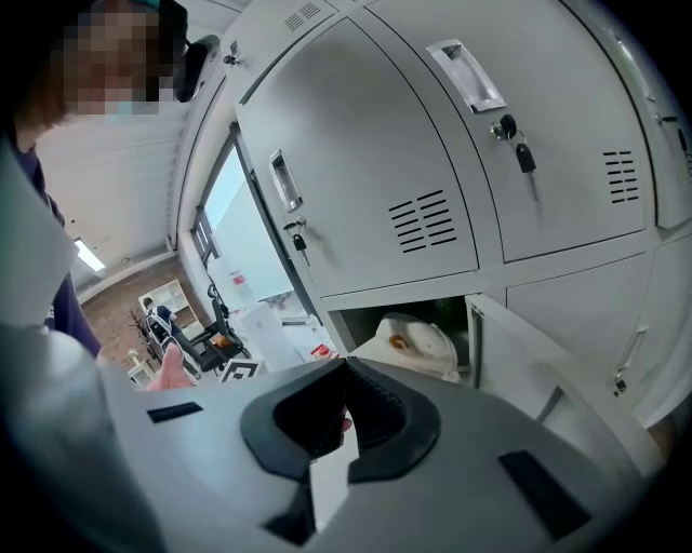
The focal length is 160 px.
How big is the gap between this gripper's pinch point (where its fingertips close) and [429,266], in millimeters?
152

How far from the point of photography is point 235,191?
1486mm

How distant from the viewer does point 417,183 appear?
0.157 m

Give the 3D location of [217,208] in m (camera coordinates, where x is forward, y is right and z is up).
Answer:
(1.812, -1.779, 0.960)

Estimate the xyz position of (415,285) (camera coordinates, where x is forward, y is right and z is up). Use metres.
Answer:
(0.207, 0.092, -0.010)

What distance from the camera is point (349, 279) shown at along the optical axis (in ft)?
0.839

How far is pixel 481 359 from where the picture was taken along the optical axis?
0.648 feet

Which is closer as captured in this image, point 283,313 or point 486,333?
point 486,333

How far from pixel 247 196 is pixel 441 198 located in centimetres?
180.3

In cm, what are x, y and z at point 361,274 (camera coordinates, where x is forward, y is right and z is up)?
(24.2, 2.2, 0.5)

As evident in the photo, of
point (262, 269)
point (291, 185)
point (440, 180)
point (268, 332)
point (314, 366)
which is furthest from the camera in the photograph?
point (262, 269)

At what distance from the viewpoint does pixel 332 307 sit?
301 mm

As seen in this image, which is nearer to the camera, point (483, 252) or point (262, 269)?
point (483, 252)

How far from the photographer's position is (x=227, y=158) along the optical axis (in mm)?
1359

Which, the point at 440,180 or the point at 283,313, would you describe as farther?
the point at 283,313

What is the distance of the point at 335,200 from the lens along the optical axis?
0.695 feet

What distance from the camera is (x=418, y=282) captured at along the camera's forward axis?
203 mm

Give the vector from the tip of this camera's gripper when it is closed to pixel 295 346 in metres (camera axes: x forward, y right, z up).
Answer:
(1.326, -0.472, -0.586)

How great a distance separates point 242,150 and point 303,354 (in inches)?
77.49

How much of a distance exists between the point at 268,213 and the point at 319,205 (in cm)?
129.7

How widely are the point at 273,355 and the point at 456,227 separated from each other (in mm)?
1451

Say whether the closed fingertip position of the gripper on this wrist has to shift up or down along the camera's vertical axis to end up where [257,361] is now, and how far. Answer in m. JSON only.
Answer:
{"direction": "down", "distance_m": 0.059}

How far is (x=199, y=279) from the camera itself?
252.4 cm

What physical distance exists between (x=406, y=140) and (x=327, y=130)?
107 millimetres

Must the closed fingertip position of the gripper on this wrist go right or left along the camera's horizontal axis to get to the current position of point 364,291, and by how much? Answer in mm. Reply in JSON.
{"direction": "right", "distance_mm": 35}

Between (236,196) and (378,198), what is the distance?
195.7 centimetres

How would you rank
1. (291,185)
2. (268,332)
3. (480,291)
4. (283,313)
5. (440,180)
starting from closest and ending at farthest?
(440,180)
(480,291)
(291,185)
(268,332)
(283,313)
